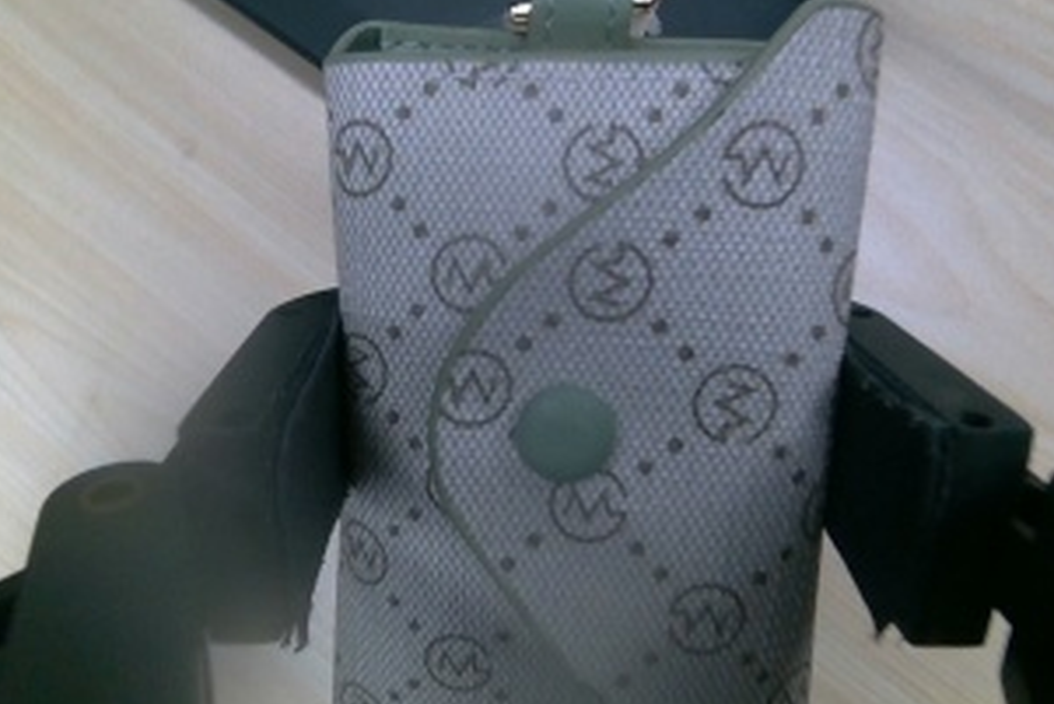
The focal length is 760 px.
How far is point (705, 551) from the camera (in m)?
0.080
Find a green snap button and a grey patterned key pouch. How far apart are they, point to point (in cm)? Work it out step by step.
Green snap button: at (565, 418), depth ~ 7.8 cm
Grey patterned key pouch: at (597, 180), depth ~ 7.4 cm
Offset across the image ~ 2.4 cm
Depth offset = 7.8 - 7.4 = 0.4 cm
Straight-line distance = sqrt(offset across the image**2 + depth offset**2) = sqrt(2.4**2 + 0.4**2) = 2.4 cm
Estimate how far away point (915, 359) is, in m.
0.080
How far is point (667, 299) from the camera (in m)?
0.075
